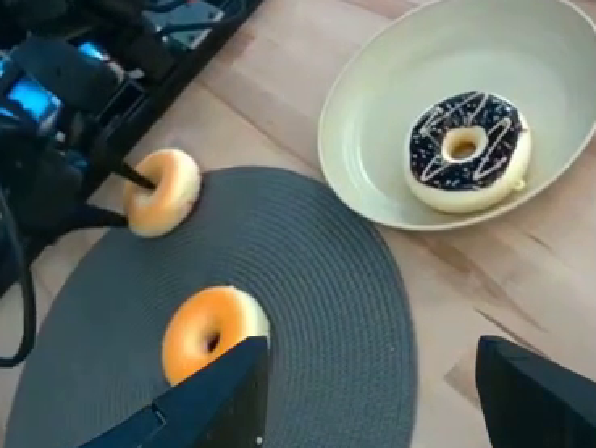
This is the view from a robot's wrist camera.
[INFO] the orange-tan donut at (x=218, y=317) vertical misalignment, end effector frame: 0.099m down.
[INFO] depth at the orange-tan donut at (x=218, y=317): 0.361m.
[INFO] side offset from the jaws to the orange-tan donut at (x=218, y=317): 0.089m left.
